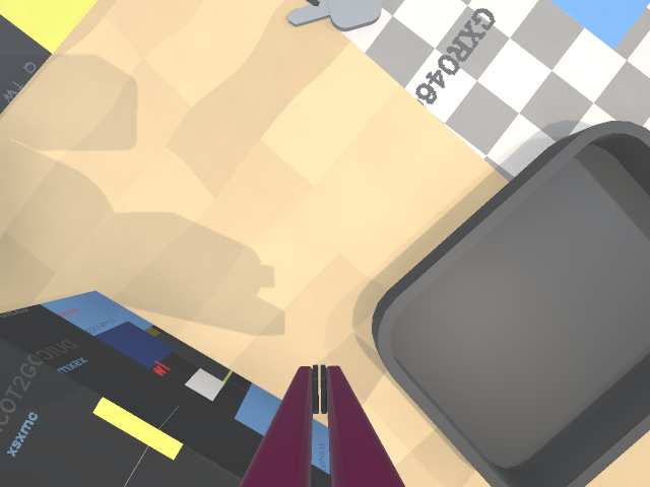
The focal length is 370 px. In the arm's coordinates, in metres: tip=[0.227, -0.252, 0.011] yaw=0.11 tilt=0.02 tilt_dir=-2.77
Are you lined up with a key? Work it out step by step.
Key: pixel (338, 13)
Where the gripper would land: (321, 339)
Offset right in the picture: about 0.013 m
Offset up in the picture: about 0.174 m
Picture right, in the arm's axes = (cos(yaw), sin(yaw)) = (cos(0.11), sin(0.11)) = (0.994, 0.110)
Picture up, in the arm's axes = (-sin(yaw), cos(yaw)) = (-0.110, 0.994)
Move = offset right * picture right + offset up * picture up = 0.013 * (0.994, 0.110) + 0.174 * (-0.110, 0.994) = (-0.006, 0.174) m
Target = tip + move = (0.227, -0.252) + (-0.006, 0.174) = (0.221, -0.078) m
Distance to move = sqrt((-0.006)^2 + 0.174^2) = 0.174 m
Lined up (within 0.02 m)? 0.174 >= 0.02, so no
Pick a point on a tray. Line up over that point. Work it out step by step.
Tray: pixel (536, 317)
Where the gripper would land: (321, 339)
Offset right in the picture: about 0.116 m
Offset up in the picture: about 0.010 m
Picture right, in the arm's axes = (cos(yaw), sin(yaw)) = (cos(0.11), sin(0.11)) = (0.994, 0.110)
Picture up, in the arm's axes = (-sin(yaw), cos(yaw)) = (-0.110, 0.994)
Move = offset right * picture right + offset up * picture up = 0.116 * (0.994, 0.110) + 0.010 * (-0.110, 0.994) = (0.114, 0.023) m
Target = tip + move = (0.227, -0.252) + (0.114, 0.023) = (0.341, -0.229) m
Distance to move = sqrt(0.114^2 + 0.023^2) = 0.116 m
Lined up before moving (within 0.02 m)? 0.116 >= 0.02, so no
